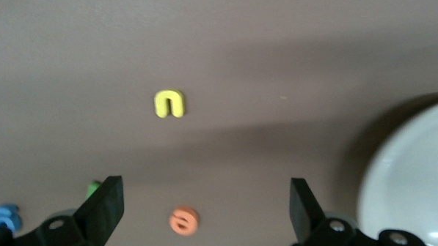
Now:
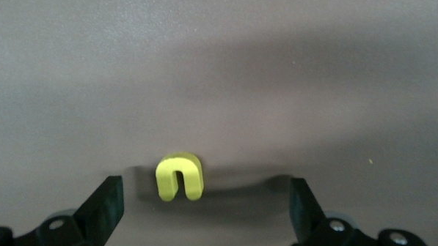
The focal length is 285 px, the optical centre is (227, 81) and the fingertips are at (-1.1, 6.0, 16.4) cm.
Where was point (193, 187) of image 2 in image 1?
[178, 109]
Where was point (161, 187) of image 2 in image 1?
[157, 108]
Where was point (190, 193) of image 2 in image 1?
[175, 113]
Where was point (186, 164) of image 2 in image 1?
[173, 94]
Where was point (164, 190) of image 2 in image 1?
[159, 110]
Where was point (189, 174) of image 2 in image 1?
[175, 101]
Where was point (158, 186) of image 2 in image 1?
[155, 107]
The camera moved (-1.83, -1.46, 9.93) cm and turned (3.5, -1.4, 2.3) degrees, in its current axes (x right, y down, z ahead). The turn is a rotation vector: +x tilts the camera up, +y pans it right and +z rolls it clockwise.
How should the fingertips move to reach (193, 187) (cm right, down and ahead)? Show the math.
Match in image 1: (178, 109)
Lens distortion: small
Corrected for the turn = (178, 109) rotated by (-3.5, 1.4, -2.3) degrees = (186, 128)
Disparity in y = 128 - 187 = -59 px
Pixels from centre = 128 - 81 = 47 px
Depth = (focal length · move down - pixels from centre · move ahead) / disparity = (285 · (-1.46) - 47 · 9.93) / (-59) = (-416.1 - 466.71) / (-59) = -882.81 / (-59) = 15.0 cm
Right of the camera = (x - centre x) · depth / focal length = (193 - 227) · 15.0 / 285 = -1.8 cm
Down from the camera = (y - centre y) · depth / focal length = (187 - 81) · 15.0 / 285 = 5.6 cm
Offset = (right, down, depth) - fingertips = (-1.8, 5.6, 15.0) - (-1.1, 6.0, 16.4) = (-0.7, -0.4, -1.4) cm
Between the fingers? yes
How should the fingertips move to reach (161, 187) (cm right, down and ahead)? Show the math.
Match in image 1: (157, 108)
Lens distortion: small
Corrected for the turn = (157, 108) rotated by (-3.5, 1.4, -2.3) degrees = (165, 128)
Disparity in y = 128 - 187 = -59 px
Pixels from centre = 128 - 81 = 47 px
Depth = (focal length · move down - pixels from centre · move ahead) / disparity = (285 · (-1.46) - 47 · 9.93) / (-59) = (-416.1 - 466.71) / (-59) = -882.81 / (-59) = 15.0 cm
Right of the camera = (x - centre x) · depth / focal length = (161 - 227) · 15.0 / 285 = -3.5 cm
Down from the camera = (y - centre y) · depth / focal length = (187 - 81) · 15.0 / 285 = 5.6 cm
Offset = (right, down, depth) - fingertips = (-3.5, 5.6, 15.0) - (-1.1, 6.0, 16.4) = (-2.4, -0.4, -1.4) cm
Between the fingers? maybe
